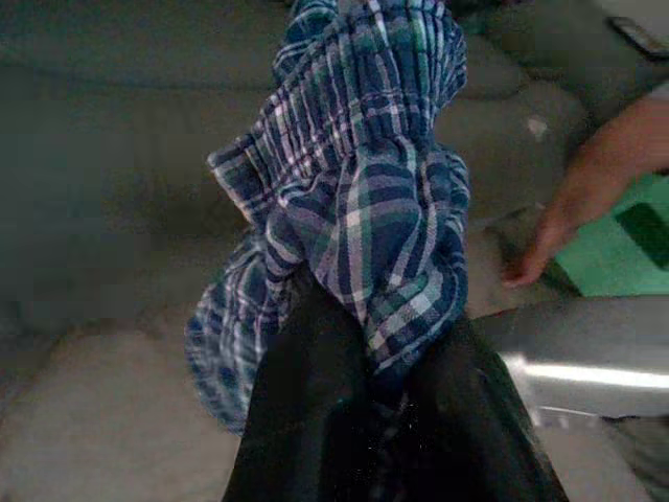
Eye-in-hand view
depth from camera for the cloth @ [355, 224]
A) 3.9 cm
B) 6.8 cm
B
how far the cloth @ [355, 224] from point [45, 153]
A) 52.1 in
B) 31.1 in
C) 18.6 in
C
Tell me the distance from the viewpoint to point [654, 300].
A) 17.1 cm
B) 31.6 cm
B
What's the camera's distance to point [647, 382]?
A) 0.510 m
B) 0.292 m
B
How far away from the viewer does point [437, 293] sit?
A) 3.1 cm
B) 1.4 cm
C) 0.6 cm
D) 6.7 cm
D
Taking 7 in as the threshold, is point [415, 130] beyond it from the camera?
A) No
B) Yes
A
